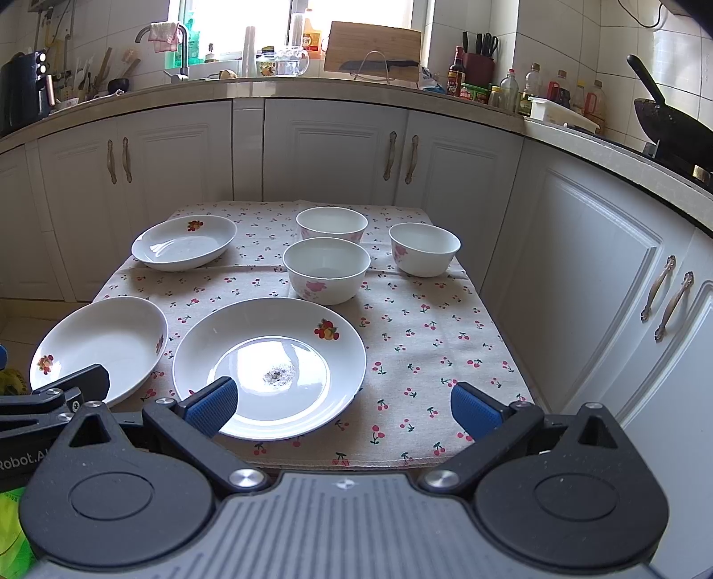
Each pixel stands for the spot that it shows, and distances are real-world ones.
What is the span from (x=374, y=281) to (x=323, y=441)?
0.264 metres

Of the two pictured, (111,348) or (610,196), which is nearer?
(111,348)

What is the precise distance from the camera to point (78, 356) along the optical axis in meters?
0.295

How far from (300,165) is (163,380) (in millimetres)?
723

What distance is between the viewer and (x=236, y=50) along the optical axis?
1.019 metres

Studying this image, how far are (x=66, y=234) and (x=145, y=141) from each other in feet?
1.639

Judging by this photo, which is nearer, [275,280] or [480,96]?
[275,280]

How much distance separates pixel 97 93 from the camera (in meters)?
0.921

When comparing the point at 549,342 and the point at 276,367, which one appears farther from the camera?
the point at 549,342

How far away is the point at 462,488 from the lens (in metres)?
0.055

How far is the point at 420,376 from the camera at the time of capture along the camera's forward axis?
33.0 centimetres

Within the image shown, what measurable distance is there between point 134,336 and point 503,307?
1.019 meters

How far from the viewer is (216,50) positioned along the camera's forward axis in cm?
100.5

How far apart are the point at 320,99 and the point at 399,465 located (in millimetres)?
836

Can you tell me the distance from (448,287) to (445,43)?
119.6 cm

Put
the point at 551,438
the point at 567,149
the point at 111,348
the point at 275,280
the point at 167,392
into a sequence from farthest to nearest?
the point at 567,149, the point at 275,280, the point at 111,348, the point at 167,392, the point at 551,438

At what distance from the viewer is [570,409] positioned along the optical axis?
645 millimetres

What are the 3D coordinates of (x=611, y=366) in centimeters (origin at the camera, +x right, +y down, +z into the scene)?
(55.8, 12.9, 52.3)

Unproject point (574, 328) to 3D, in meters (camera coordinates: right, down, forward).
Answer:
(0.552, 0.058, 0.662)

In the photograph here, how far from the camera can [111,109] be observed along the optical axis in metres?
0.632

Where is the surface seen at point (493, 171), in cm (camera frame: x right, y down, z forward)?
(44.7, -40.6, 87.9)

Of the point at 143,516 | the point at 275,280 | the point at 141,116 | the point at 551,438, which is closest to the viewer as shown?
the point at 143,516

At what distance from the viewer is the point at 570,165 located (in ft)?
2.081
